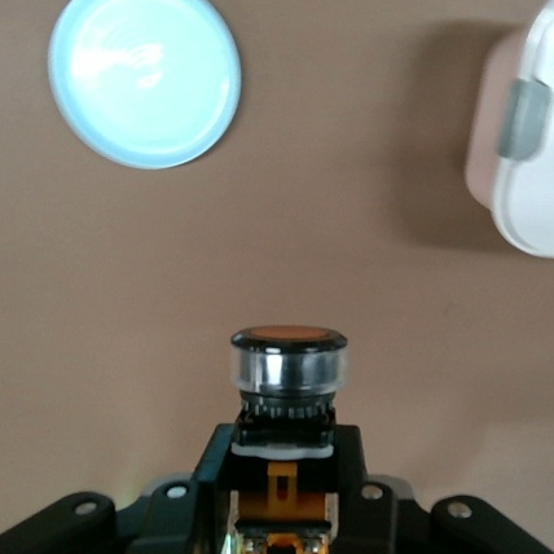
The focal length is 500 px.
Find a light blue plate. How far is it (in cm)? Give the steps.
Location: (145, 67)
Edges: (61, 111), (228, 28)
Apparent size = sqrt((228 - 61)**2 + (111 - 28)**2) = 186 px
Real size ~ 19.0 cm
Depth = focal length * real size / apparent size = 500 * 19.0 / 186 = 51.1 cm
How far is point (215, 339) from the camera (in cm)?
63.8
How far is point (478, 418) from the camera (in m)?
0.729
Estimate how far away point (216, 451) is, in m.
0.142
